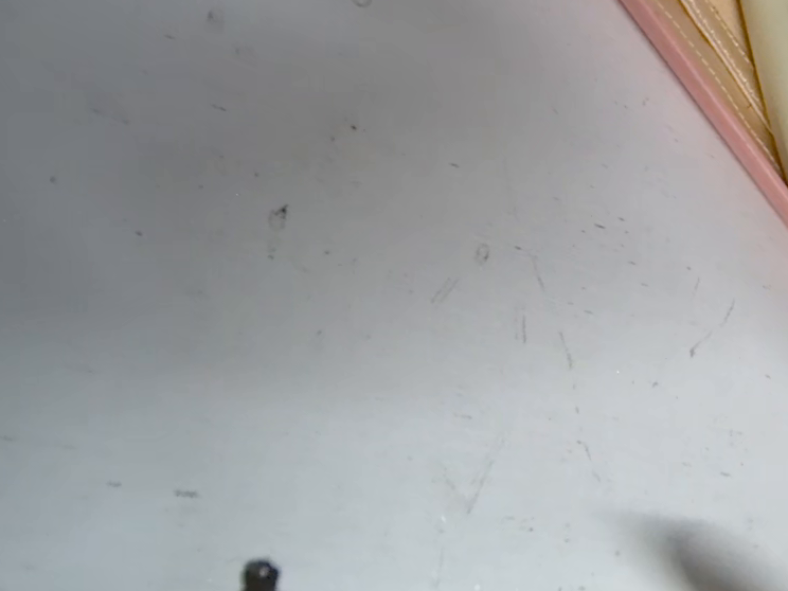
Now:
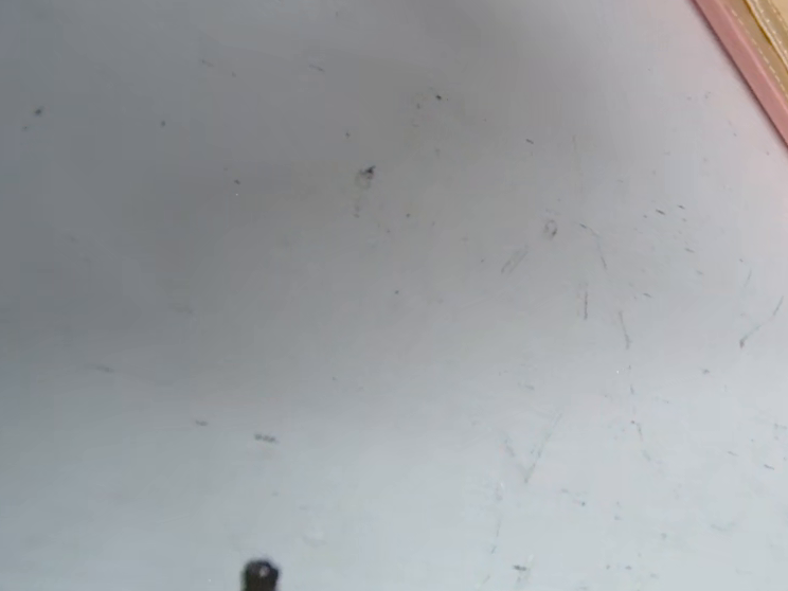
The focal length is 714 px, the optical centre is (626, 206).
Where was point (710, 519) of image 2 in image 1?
[665, 532]
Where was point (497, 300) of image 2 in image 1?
[428, 331]
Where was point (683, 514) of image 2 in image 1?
[637, 529]
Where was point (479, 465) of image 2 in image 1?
[417, 500]
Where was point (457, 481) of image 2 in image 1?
[394, 518]
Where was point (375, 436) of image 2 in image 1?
[304, 481]
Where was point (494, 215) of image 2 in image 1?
[420, 244]
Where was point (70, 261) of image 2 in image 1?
out of view
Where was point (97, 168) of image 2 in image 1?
out of view
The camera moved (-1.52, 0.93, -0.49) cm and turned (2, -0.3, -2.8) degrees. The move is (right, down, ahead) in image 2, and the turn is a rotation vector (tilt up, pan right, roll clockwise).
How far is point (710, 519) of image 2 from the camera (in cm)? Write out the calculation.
Match in image 1: (665, 532)
Lens distortion: small, but non-square pixels can throw off triangulation
Depth ≈ 19.2 cm
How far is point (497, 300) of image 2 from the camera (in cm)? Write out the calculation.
Match in image 1: (428, 331)
Lens distortion: small, but non-square pixels can throw off triangulation
Depth ≈ 16.4 cm
